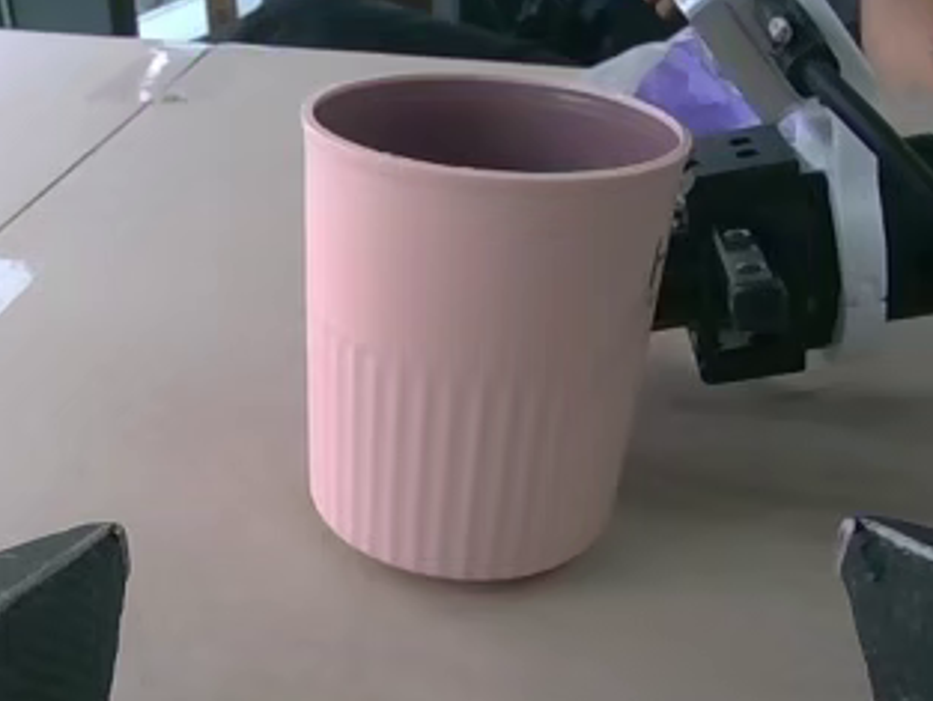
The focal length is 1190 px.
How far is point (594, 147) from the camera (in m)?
0.268
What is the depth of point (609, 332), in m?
0.242
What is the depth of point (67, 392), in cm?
34.6
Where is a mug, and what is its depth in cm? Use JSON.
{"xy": [487, 216], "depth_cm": 21.8}
